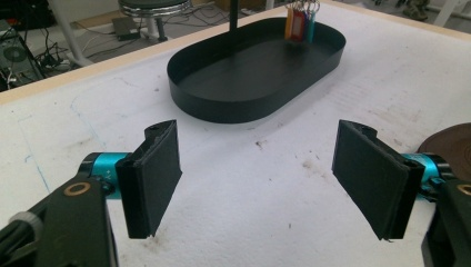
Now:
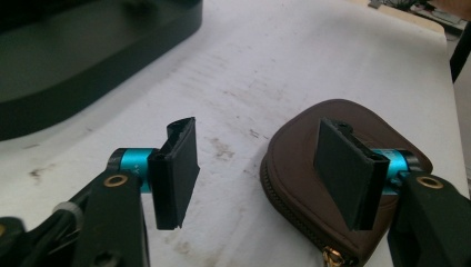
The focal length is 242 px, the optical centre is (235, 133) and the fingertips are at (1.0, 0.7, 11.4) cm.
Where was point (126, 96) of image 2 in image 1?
[298, 106]
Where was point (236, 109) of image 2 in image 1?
[380, 124]
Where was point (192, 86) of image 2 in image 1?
[343, 104]
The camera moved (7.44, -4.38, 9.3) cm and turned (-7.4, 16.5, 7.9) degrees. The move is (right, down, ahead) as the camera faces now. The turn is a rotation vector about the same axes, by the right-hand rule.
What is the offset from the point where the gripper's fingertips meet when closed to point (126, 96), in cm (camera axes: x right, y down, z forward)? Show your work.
In image 1: (298, 106)
Lens distortion: small
With the camera's turn undone = (298, 106) rotated by (7.4, -16.5, -7.9) degrees = (221, 71)
Parallax in x = 221 − 126 = 95 px
Pixels from centre = 221 − 235 = -14 px
Depth = (focal length × move right − pixels from centre × move ahead) ÷ parallax = (242 × 7.44 − (-14) × 9.3) ÷ 95 = (1800.48 − (-130.2)) ÷ 95 = 1930.68 ÷ 95 = 20.3 cm
Right of the camera ≈ -9.3 cm
Down from the camera ≈ -3.1 cm
From the fingertips = (right, down, depth) − fingertips = (-9.3, -3.1, 20.3) − (1.0, 0.7, 11.4) = (-10.3, -3.8, 8.9) cm
Between the fingers? no
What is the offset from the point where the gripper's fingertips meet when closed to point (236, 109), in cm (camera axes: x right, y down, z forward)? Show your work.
In image 1: (380, 124)
Lens distortion: small
With the camera's turn undone = (380, 124) rotated by (7.4, -16.5, -7.9) degrees = (295, 82)
Parallax in x = 295 − 236 = 59 px
Pixels from centre = 295 − 235 = 60 px
Depth = (focal length × move right − pixels from centre × move ahead) ÷ parallax = (242 × 7.44 − 60 × 9.3) ÷ 59 = (1800.48 − 558) ÷ 59 = 1242.48 ÷ 59 = 21.1 cm
Right of the camera = (x − centre x) × depth ÷ focal length = (236 − 235) × 21.1 ÷ 242 = 0.1 cm
Down from the camera = (y − centre y) × depth ÷ focal length = (109 − 133) × 21.1 ÷ 242 = -2.1 cm
From the fingertips = (right, down, depth) − fingertips = (0.1, -2.1, 21.1) − (1.0, 0.7, 11.4) = (-0.9, -2.8, 9.7) cm
Between the fingers? no
